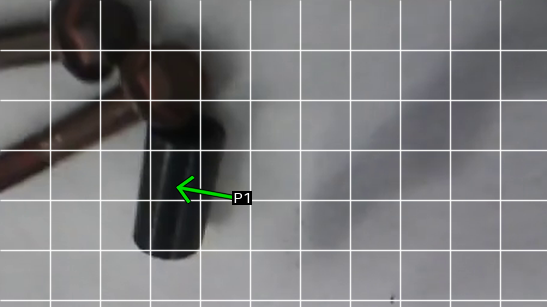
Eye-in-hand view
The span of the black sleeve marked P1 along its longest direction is 3 centimeters.
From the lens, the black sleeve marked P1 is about 13 centimeters away.
